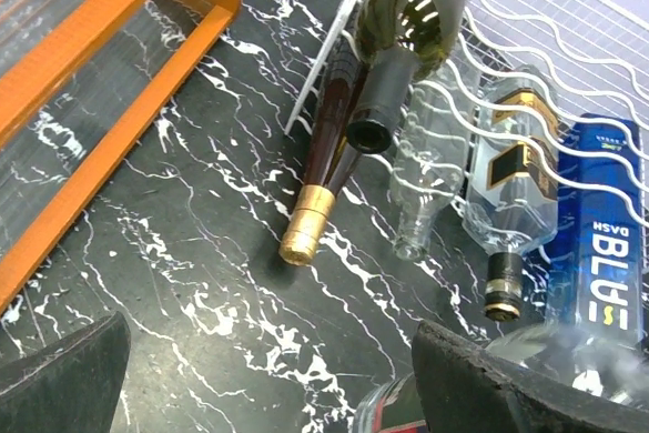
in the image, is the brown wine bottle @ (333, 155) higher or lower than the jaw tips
higher

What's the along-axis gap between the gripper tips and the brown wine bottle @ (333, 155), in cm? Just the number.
25.4

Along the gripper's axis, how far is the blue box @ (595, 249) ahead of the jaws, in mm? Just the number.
214

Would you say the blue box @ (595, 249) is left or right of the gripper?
right

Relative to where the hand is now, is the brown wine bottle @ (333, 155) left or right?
right

